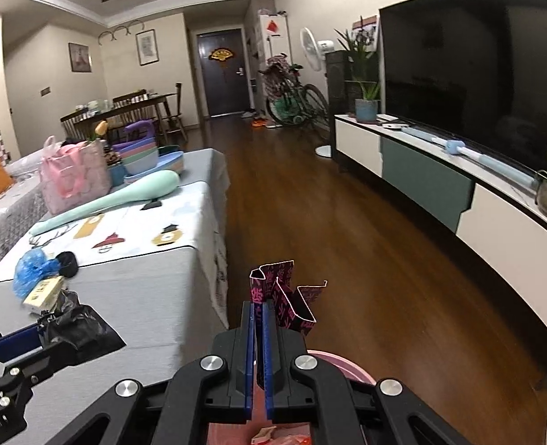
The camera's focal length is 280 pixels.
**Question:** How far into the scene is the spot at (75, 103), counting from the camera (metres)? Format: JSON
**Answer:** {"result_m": 2.92}

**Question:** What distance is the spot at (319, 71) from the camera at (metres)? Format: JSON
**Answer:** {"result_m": 2.12}

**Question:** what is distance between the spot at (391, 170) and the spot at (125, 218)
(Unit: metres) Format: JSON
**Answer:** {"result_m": 1.13}

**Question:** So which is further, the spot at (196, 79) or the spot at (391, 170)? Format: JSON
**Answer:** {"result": "spot at (196, 79)"}

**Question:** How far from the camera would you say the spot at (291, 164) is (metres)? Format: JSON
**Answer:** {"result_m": 2.15}

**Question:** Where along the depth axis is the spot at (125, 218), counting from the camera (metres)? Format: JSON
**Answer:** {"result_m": 0.56}

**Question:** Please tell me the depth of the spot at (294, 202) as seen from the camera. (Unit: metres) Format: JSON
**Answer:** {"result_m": 1.56}

